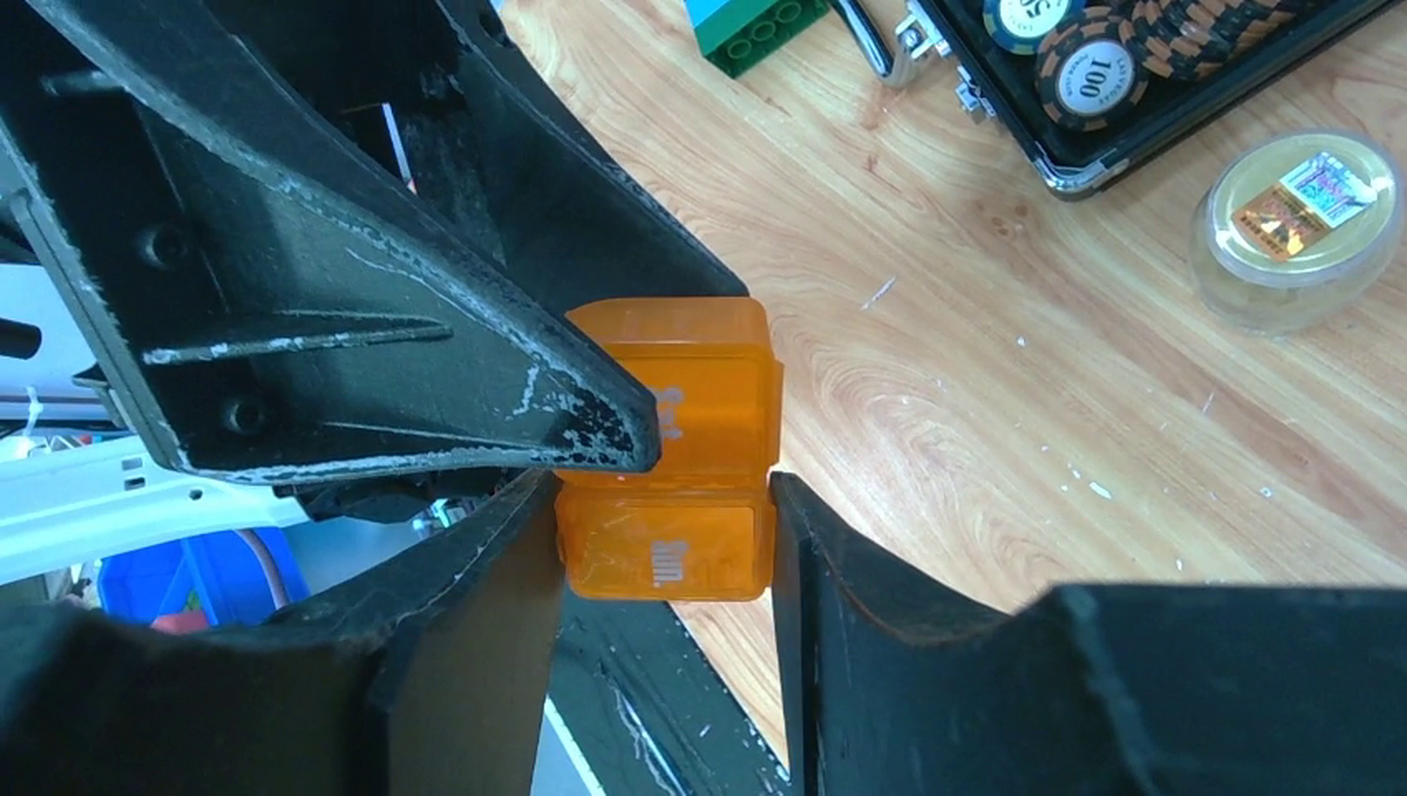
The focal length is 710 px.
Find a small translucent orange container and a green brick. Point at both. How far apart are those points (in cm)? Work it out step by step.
Small translucent orange container: pixel (666, 531), depth ≈ 12.4 cm
Green brick: pixel (730, 42), depth ≈ 37.9 cm
Gap in the image plane ≈ 21.4 cm
Depth gap = 37.9 − 12.4 = 25.5 cm
Distance = √(gap in the image plane² + depth gap²) = √(21.4² + 25.5²) = 33.3 cm
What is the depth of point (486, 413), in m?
0.11
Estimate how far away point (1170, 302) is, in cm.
28.2
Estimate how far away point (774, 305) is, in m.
0.39
